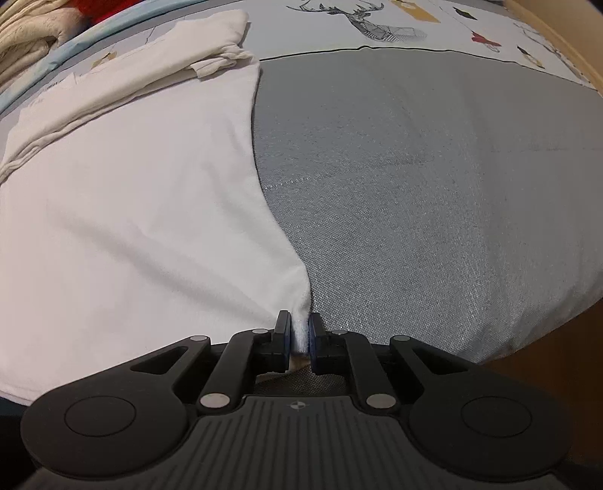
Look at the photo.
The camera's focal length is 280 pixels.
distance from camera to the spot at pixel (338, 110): 0.243 meters
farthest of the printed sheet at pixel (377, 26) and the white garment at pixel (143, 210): the printed sheet
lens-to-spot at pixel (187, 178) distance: 0.215 meters
